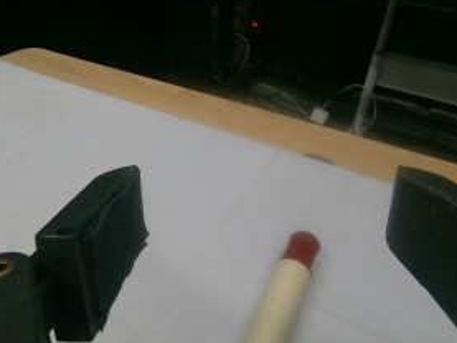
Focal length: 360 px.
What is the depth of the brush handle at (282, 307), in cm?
19.9
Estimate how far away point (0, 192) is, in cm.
30.2
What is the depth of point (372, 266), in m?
0.251
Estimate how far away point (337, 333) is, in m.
0.212
